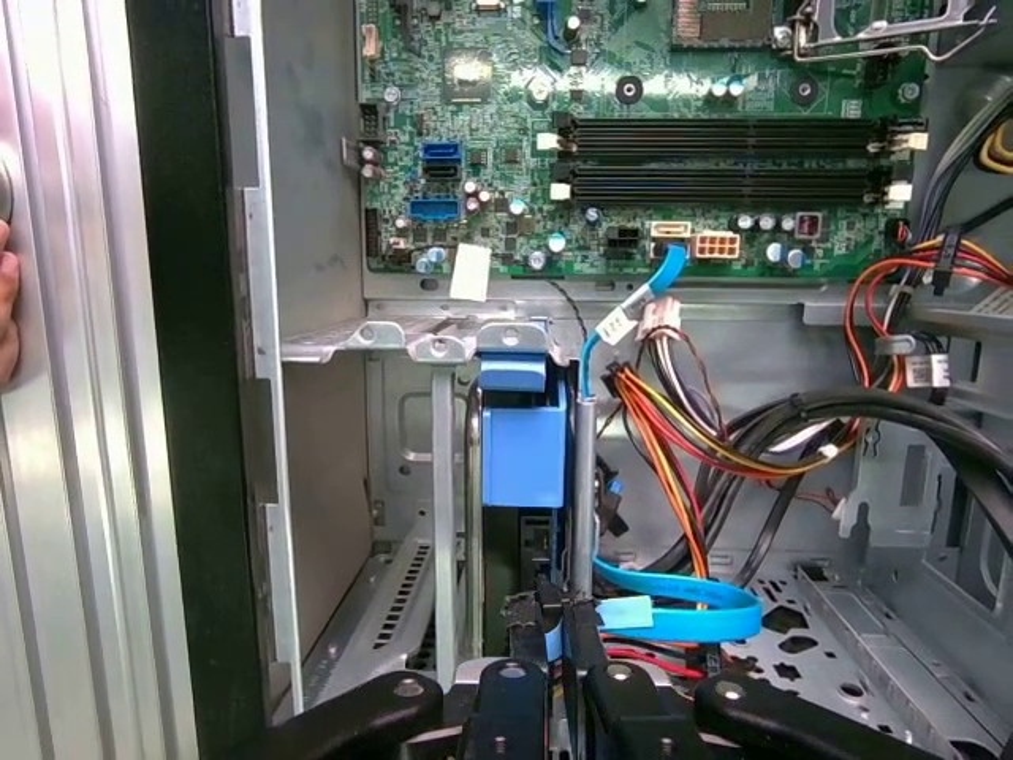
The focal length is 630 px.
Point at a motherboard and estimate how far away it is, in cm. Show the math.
Location: (575, 138)
Edge pixels: (360, 139), (923, 139)
Size in the image = 923 - 360 = 563 px
Real size ≈ 24.0 cm
Depth = focal length × real size / size in the image = 630 × 24.0 / 563 = 26.9 cm
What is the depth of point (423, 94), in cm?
28.3
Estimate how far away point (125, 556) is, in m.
0.355
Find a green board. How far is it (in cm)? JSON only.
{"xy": [624, 38], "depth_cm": 27.4}
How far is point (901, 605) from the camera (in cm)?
28.4
